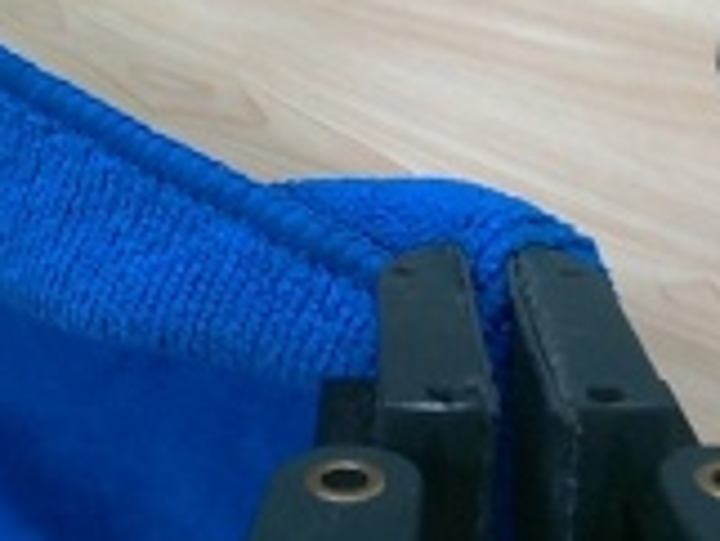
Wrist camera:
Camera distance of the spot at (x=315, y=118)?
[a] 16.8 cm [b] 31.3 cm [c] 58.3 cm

[b]

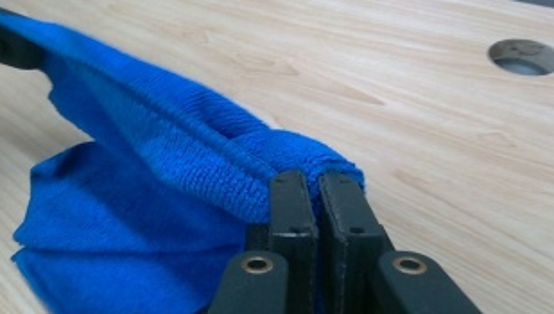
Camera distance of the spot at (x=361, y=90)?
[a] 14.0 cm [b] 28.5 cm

[b]

